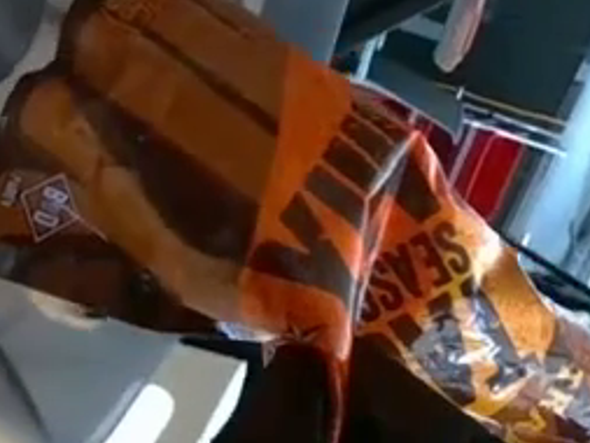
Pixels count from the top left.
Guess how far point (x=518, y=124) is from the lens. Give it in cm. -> 386.8 centimeters.
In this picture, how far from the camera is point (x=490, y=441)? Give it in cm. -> 7.5 centimeters.
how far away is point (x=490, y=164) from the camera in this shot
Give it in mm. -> 3939 millimeters.
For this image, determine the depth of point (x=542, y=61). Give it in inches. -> 152.5 inches.
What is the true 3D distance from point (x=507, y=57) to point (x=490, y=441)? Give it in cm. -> 399.9 centimeters.
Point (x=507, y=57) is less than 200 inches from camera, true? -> Yes.
